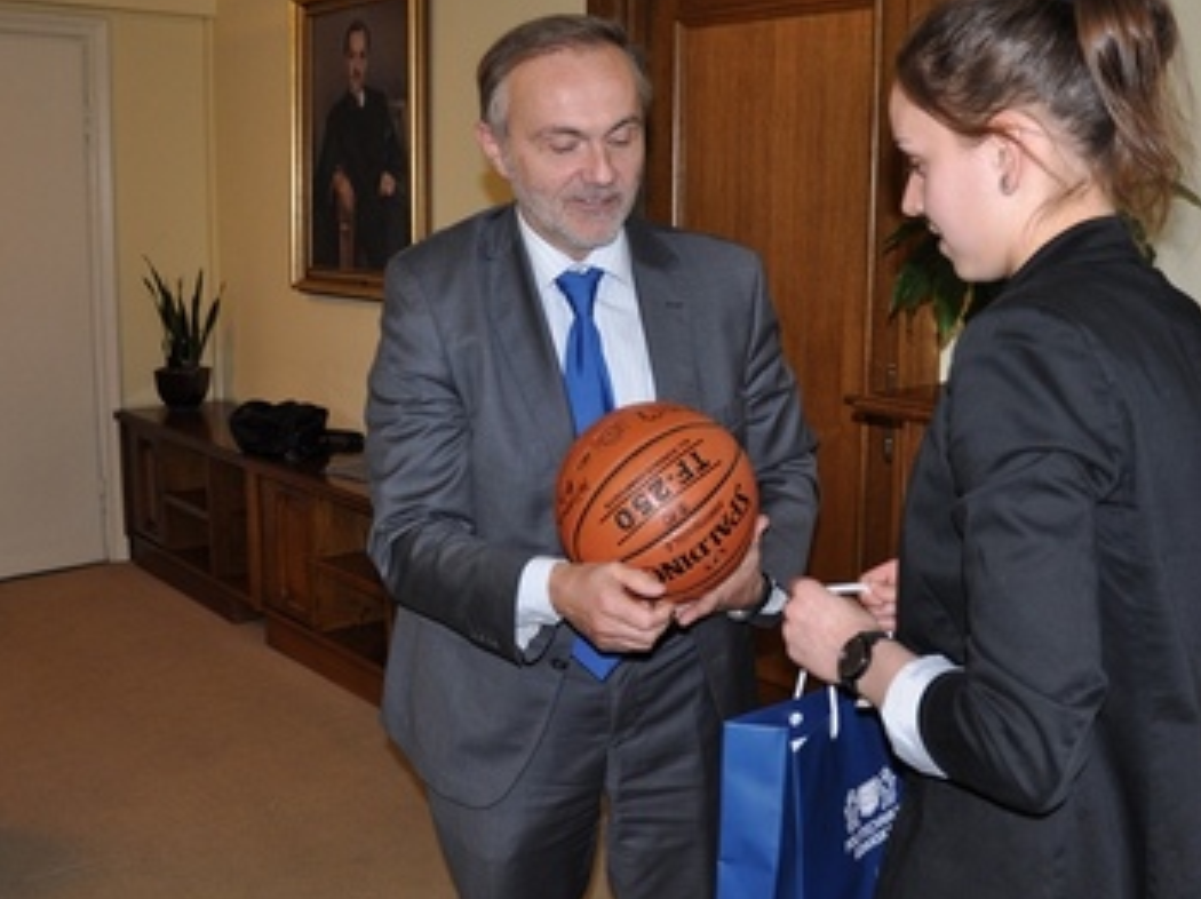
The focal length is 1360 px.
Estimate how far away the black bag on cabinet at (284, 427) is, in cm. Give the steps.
Opposite edges: (229, 427), (328, 429)
Actual size ≈ 33.7 cm
Apparent size = √((328 - 229)² + (429 - 427)²) = 99 px
Distance from the camera = focal length × actual size / apparent size = 1360 × 33.7 / 99 = 462.9 cm
